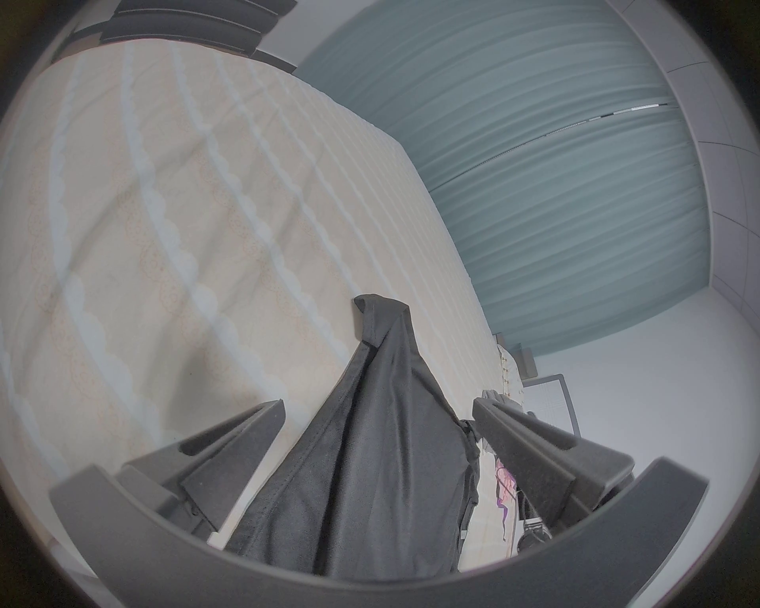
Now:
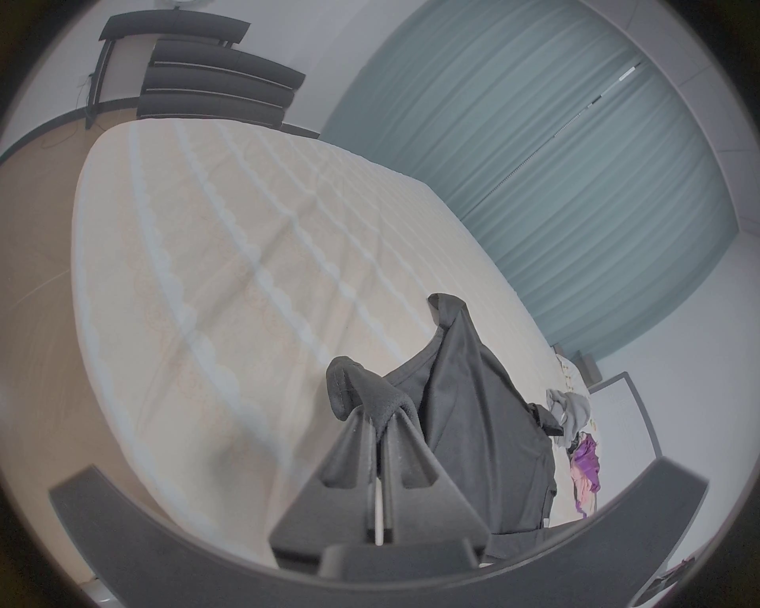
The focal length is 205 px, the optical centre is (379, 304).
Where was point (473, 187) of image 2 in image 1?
[450, 159]
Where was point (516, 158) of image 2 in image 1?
[504, 142]
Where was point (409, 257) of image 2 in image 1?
[340, 233]
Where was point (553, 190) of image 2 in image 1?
[533, 185]
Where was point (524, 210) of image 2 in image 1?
[498, 196]
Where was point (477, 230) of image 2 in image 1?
[444, 206]
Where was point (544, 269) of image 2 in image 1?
[503, 260]
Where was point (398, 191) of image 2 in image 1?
[358, 142]
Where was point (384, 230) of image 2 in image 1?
[311, 191]
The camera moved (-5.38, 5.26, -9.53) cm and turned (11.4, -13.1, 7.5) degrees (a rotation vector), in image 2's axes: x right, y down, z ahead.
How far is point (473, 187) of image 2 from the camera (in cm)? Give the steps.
Match in image 1: (450, 159)
Lens distortion: too large to triangulate
Estimated depth ≈ 129.8 cm
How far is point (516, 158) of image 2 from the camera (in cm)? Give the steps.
Match in image 1: (504, 142)
Lens distortion: too large to triangulate
Estimated depth ≈ 106.3 cm
